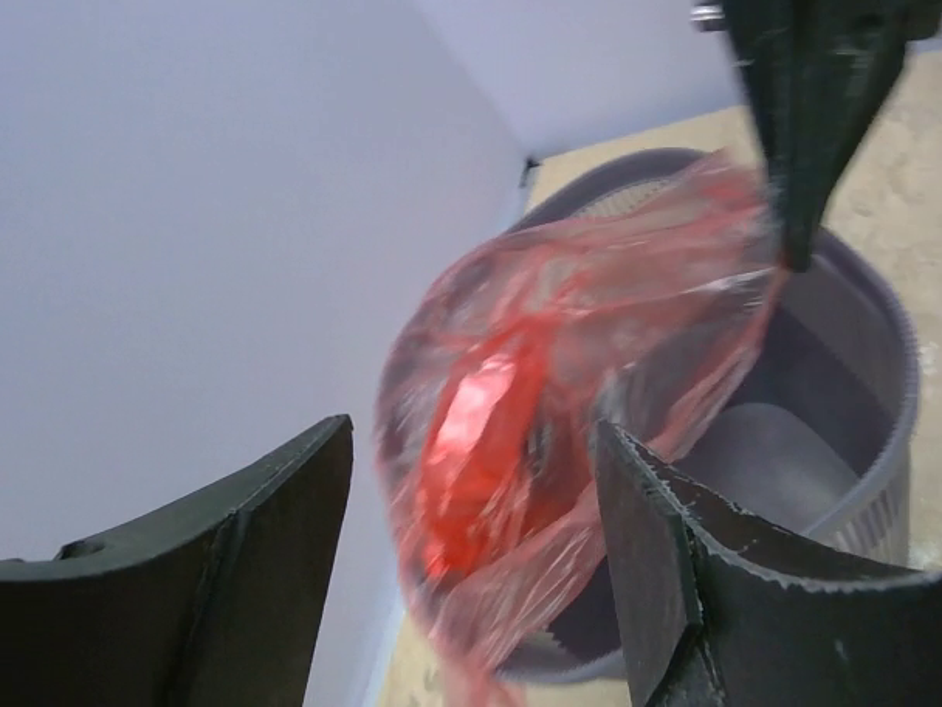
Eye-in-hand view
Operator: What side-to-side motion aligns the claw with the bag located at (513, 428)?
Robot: Right: 1.3 centimetres.
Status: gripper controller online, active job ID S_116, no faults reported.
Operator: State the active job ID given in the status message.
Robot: The active job ID is S_116.
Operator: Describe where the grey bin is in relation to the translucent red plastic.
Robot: The grey bin is behind and partly beneath the translucent red plastic.
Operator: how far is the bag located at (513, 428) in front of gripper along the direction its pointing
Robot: 9.4 centimetres.
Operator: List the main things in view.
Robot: In view are black gripper fingers, a second dark tool at the top right, translucent red plastic, a grey bin, a pale smooth surface and a beige surface.
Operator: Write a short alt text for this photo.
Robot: A black gripper and a dark tool near crinkled, see-through red plastic, with a grey bin behind it.
